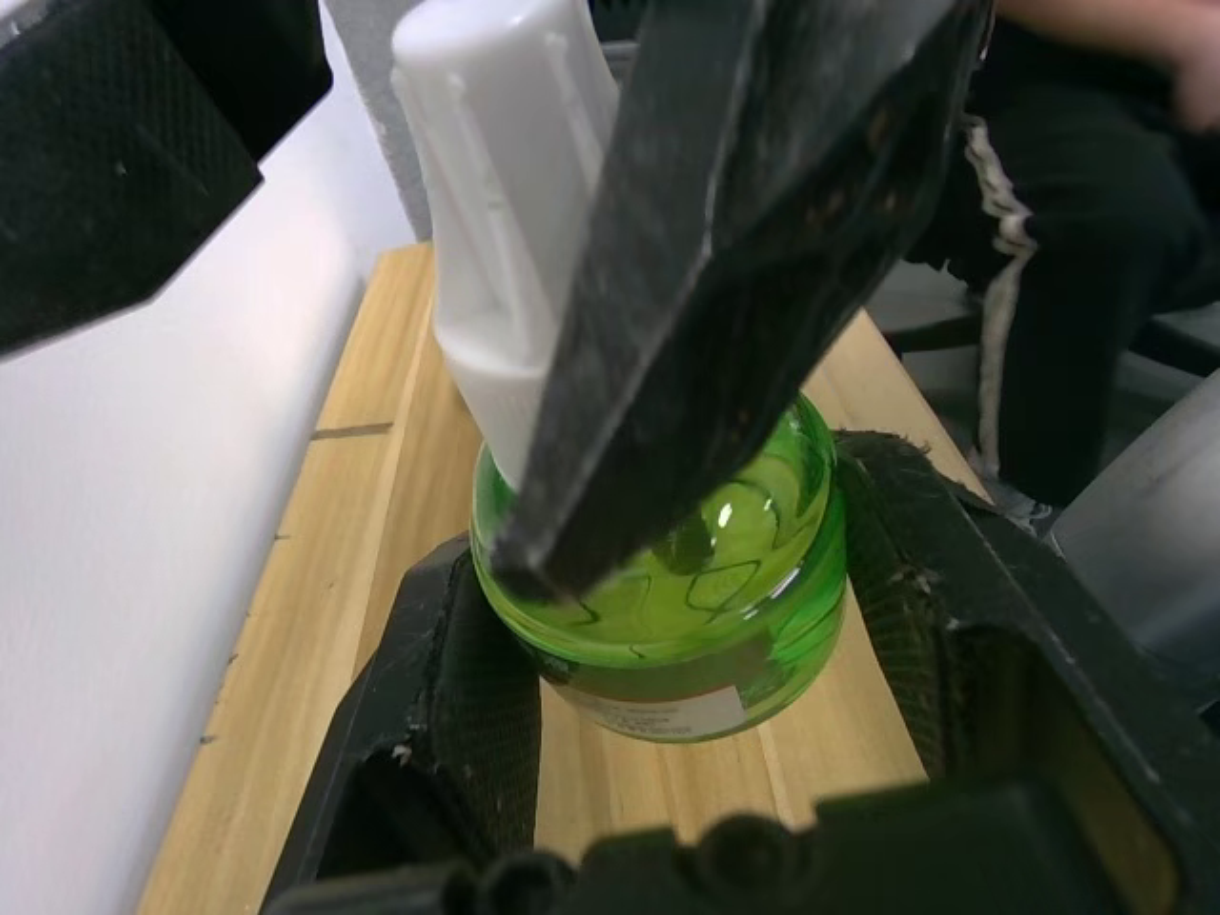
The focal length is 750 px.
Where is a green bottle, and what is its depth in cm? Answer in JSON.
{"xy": [660, 572], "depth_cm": 7.4}
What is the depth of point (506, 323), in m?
0.063
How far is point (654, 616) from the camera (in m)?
0.073
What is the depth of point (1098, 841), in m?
0.060
